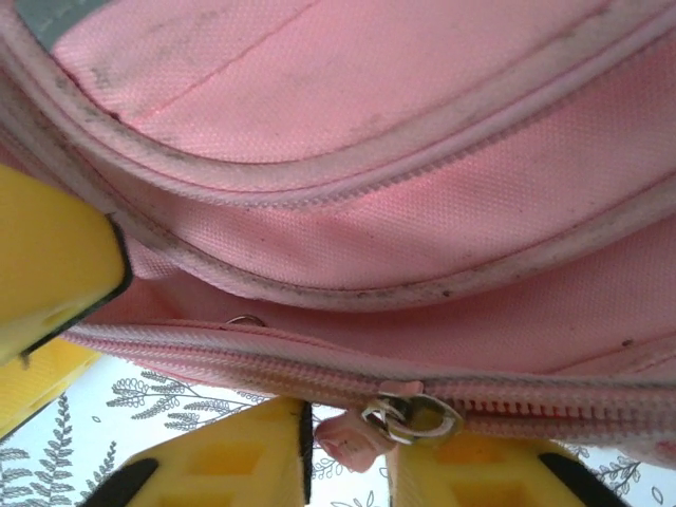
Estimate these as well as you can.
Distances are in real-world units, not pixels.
[INFO] est. distance pixel (60, 57) to pixel (242, 468): 83 millimeters.
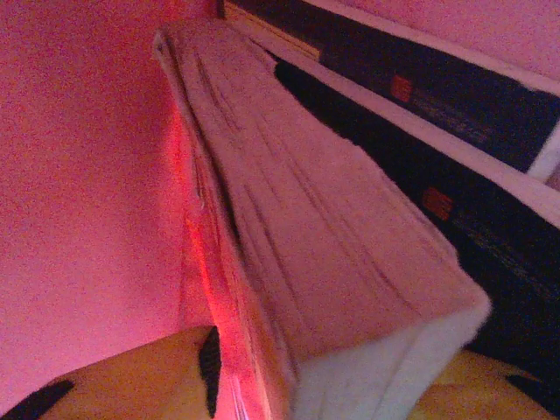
[INFO] est. distance pixel (359, 350) to pixel (404, 303): 10 millimeters.
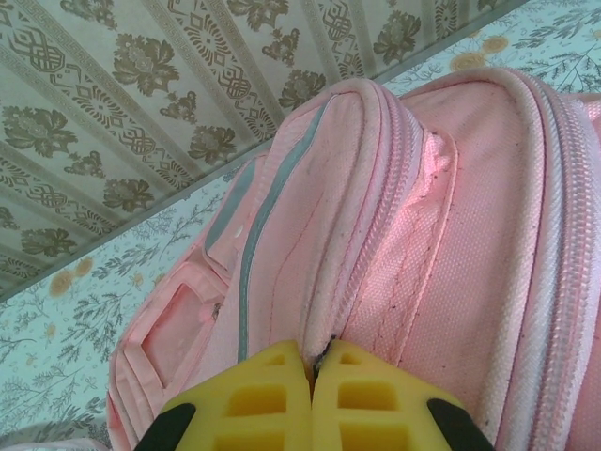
[INFO] est. distance pixel (423, 30) to pixel (98, 384): 596 millimeters.
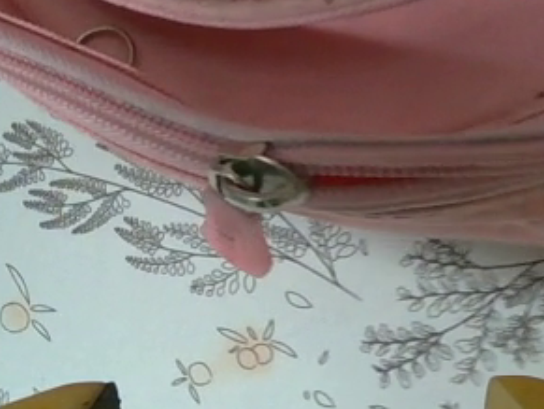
[INFO] est. distance pixel (15, 281) to pixel (257, 310): 65 millimeters.
